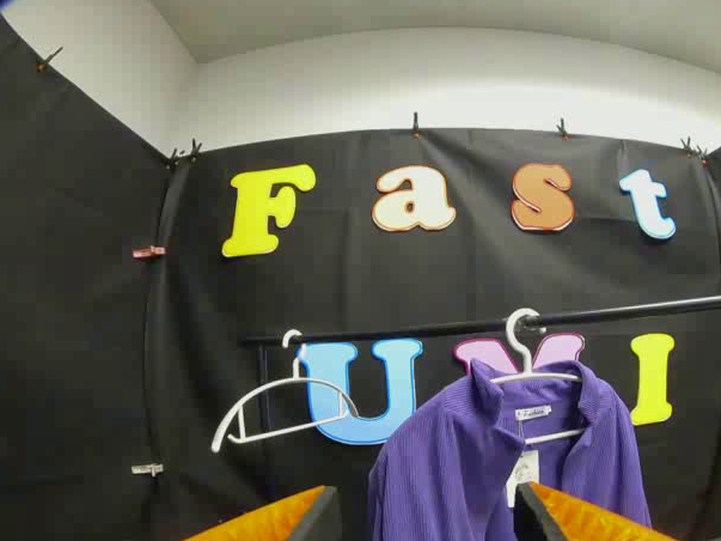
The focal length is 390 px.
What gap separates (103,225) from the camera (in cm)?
94.3

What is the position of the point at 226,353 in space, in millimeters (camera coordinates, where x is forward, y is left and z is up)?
(1041, 396, -261)

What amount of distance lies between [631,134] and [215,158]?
149.3 centimetres

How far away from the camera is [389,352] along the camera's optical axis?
0.965 m

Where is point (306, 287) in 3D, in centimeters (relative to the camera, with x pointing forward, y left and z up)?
(105.7, 15.1, -5.2)

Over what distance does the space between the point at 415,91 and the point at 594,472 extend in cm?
167.9

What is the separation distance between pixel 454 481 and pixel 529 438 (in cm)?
13.7

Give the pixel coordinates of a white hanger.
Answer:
(524,351)

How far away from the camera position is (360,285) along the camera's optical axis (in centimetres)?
103.8

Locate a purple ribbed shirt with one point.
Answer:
[488, 518]

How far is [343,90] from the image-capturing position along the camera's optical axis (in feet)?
5.199

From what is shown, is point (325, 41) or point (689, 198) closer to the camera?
point (689, 198)

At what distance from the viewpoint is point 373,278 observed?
3.409ft

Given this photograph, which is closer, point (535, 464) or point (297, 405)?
point (535, 464)

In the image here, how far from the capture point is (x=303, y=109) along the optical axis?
5.219ft

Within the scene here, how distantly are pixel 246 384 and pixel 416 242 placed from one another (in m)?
0.662

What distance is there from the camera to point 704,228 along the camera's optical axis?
877 millimetres

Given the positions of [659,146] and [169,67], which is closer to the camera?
[659,146]

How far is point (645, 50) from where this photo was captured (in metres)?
1.392
